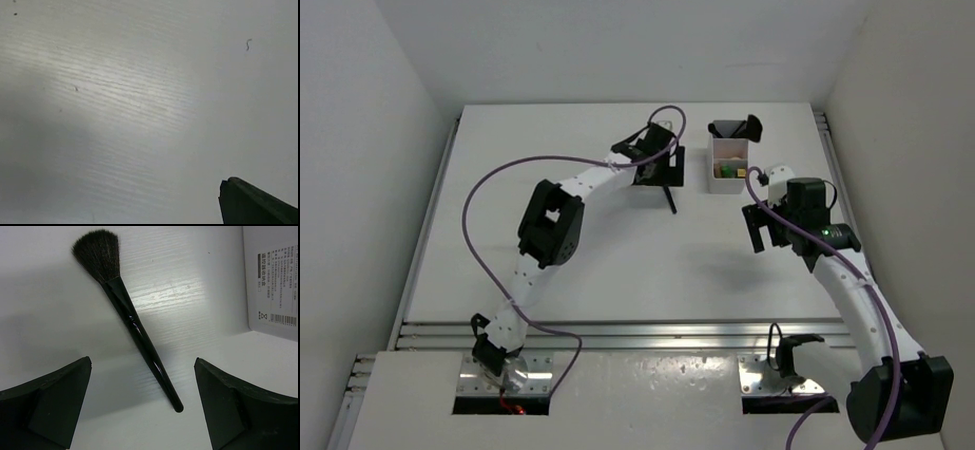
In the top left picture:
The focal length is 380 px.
How far off is the spot at pixel (219, 129) from whoever took this picture? Report lengths in metres.
Approx. 0.323 m

What's the z-distance of the spot at pixel (152, 87) from the camera? Report lengths in metres.
Approx. 0.303 m

Quick one: depth of the spot at pixel (81, 155)? Report lengths in metres.
Approx. 0.290 m

